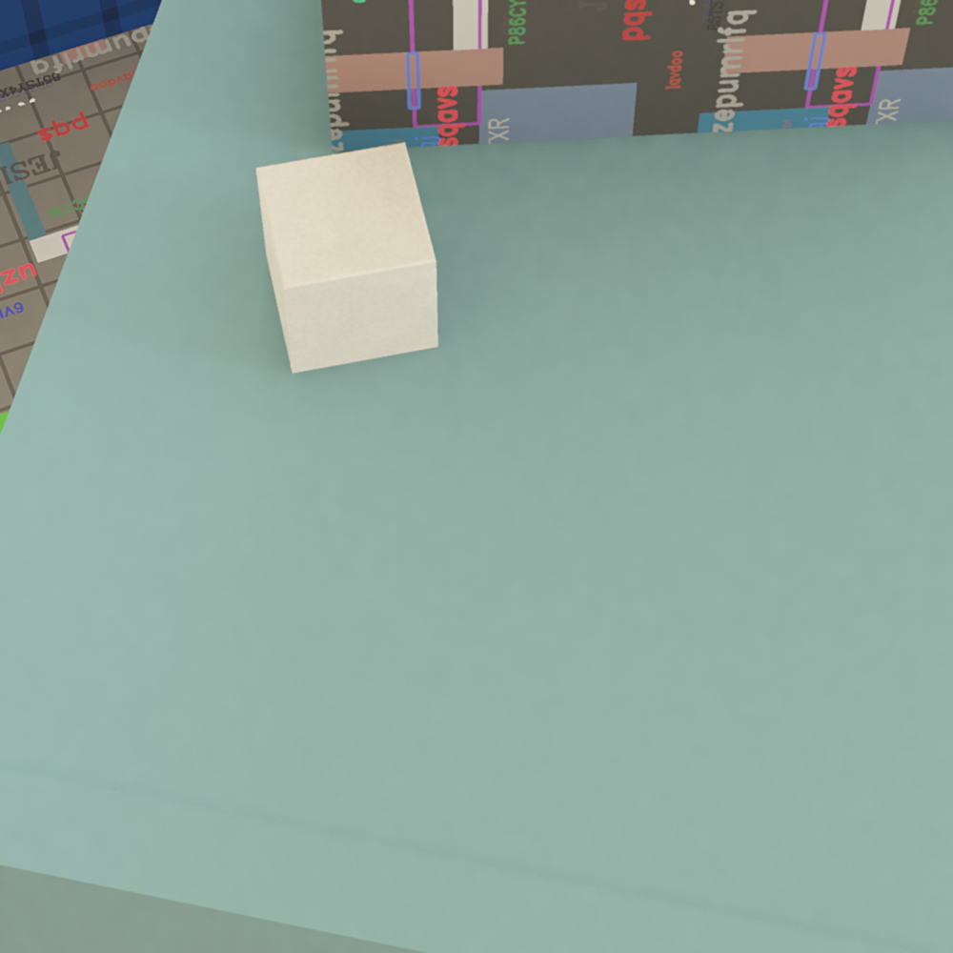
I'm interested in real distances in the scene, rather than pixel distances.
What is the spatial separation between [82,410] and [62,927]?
0.279 feet

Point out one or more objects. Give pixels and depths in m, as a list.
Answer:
- block [349, 256]: 0.397 m

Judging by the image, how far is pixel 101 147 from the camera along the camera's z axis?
1179 millimetres

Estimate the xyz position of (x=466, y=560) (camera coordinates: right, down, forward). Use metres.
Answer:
(-0.002, 0.014, 0.396)

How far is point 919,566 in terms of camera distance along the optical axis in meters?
0.396

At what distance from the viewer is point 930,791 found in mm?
376

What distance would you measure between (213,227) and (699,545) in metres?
0.104

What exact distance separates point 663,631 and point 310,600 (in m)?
0.056

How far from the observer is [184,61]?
45.0 cm

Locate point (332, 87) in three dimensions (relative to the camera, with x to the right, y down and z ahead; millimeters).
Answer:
(-25, -67, 424)

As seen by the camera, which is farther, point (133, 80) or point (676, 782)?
point (133, 80)

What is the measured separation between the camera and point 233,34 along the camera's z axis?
1.488 feet

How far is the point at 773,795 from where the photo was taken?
0.375 metres

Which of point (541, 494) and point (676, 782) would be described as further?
point (541, 494)

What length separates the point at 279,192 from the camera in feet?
1.324

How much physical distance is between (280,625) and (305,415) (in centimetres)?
4.0

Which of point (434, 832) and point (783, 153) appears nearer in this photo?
point (434, 832)

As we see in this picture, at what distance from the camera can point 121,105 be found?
46.95 inches
